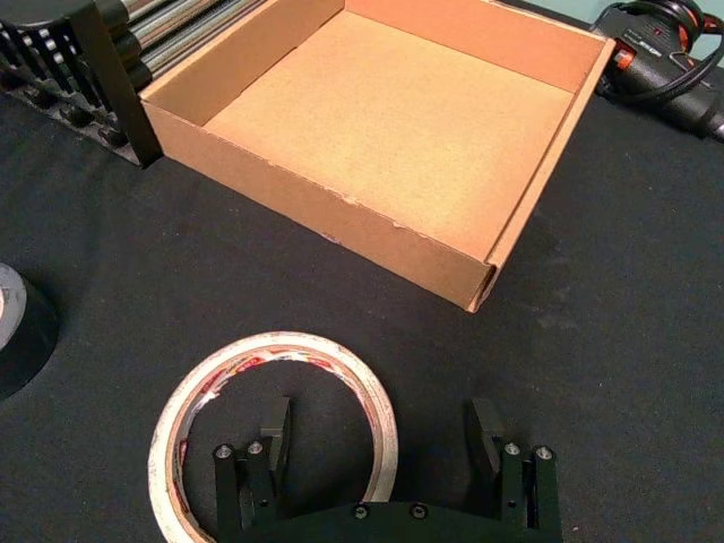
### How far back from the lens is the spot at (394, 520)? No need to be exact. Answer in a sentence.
The distance from the camera to the spot at (394, 520) comes out to 113 millimeters.

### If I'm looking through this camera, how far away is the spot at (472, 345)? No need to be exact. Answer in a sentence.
The spot at (472, 345) has a depth from the camera of 201 millimeters.

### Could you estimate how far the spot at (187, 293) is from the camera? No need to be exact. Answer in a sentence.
The distance from the camera to the spot at (187, 293) comes out to 210 millimeters.

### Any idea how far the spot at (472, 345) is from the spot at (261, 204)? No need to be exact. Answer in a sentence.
Measured point to point, the spot at (472, 345) and the spot at (261, 204) are 131 millimeters apart.

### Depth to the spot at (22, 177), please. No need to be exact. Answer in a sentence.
In this image, the depth of the spot at (22, 177) is roughly 246 millimeters.

